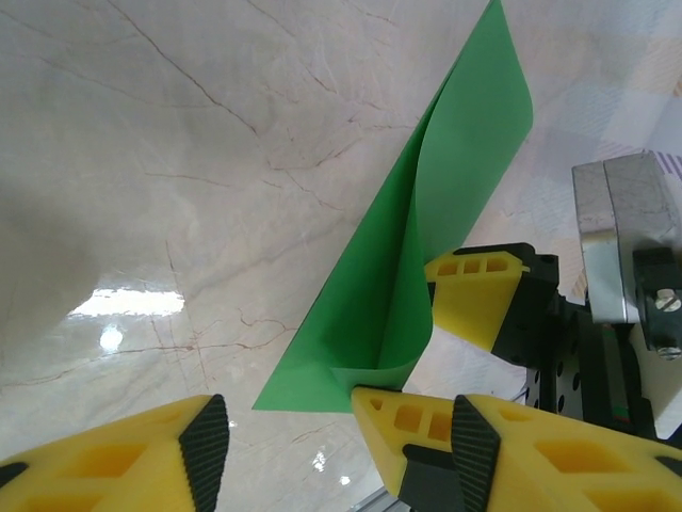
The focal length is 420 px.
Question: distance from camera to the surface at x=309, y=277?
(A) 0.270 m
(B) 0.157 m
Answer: (B) 0.157 m

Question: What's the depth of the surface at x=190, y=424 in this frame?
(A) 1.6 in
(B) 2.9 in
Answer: (B) 2.9 in

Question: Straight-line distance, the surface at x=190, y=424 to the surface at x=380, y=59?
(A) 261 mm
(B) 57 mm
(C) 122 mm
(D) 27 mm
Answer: (C) 122 mm

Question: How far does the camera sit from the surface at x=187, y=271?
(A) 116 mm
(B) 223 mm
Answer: (A) 116 mm

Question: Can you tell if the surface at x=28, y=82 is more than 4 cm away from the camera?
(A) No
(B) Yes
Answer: (B) Yes

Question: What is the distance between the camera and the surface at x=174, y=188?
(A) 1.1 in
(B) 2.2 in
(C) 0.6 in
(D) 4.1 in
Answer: (D) 4.1 in

